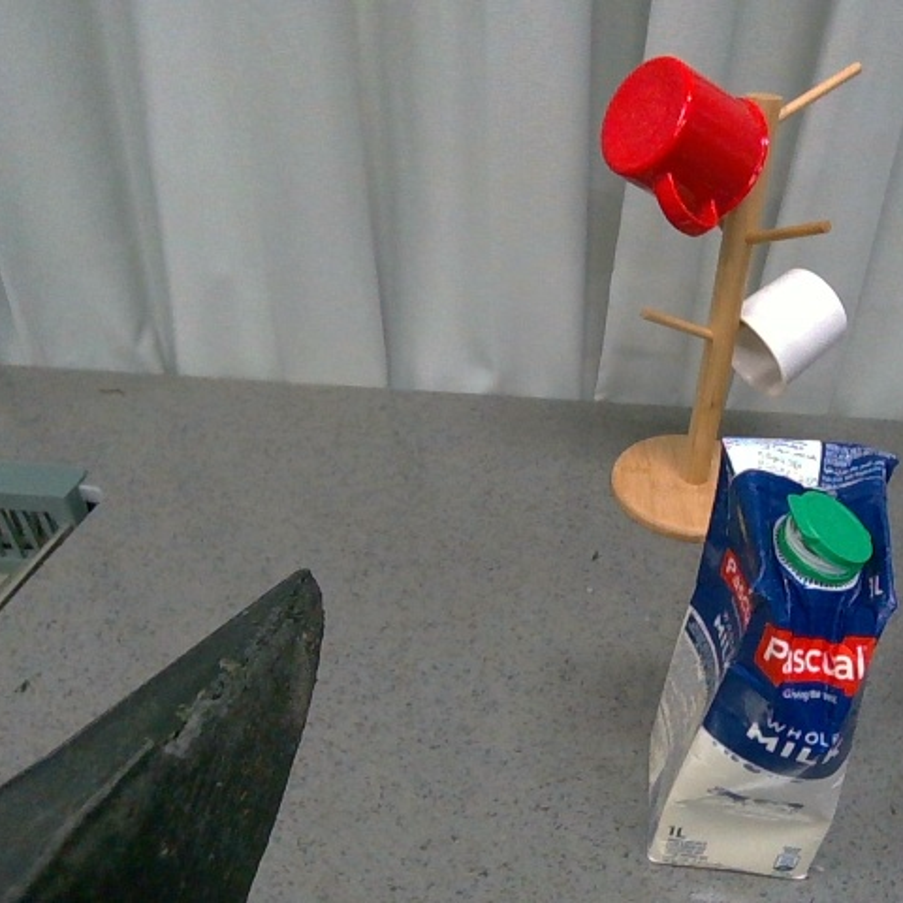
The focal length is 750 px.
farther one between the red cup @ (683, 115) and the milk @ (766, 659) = the red cup
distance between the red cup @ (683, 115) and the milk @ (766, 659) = 27.7 cm
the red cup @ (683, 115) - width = 9.3 cm
